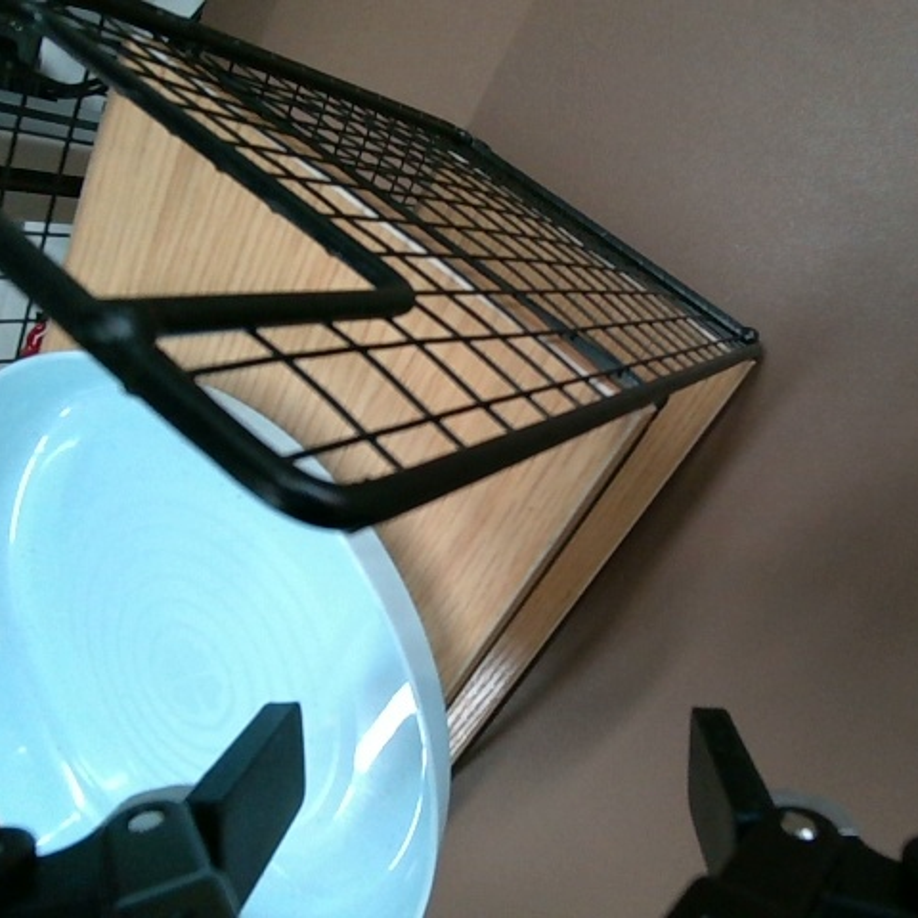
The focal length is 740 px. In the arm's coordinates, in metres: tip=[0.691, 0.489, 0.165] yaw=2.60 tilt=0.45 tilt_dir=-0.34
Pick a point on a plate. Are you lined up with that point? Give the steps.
Plate: at (129, 603)
Spot straight below the gripper: (691, 526)
Error right in the image ≈ -0.117 m
Error up in the image ≈ 0.012 m (as if seen from straight overhead; perspective puts the point's pixel below the landing spot)
Image right, in the arm's axes = (cos(yaw), sin(yaw)) = (cos(2.60), sin(2.60)) = (-0.857, 0.516)
Image up, in the arm's axes = (-sin(yaw), cos(yaw)) = (-0.516, -0.857)
Move = error right × image right + error up × image up = -0.117 × (-0.857, 0.516) + 0.012 × (-0.516, -0.857) = (0.094, -0.071) m
Goal = tip + move = (0.691, 0.489) + (0.094, -0.071) = (0.785, 0.418) m
Distance to move = √(0.094² + (-0.071)²) = 0.118 m
Lined up (within 0.02 m)? 0.118 ≥ 0.02, so no
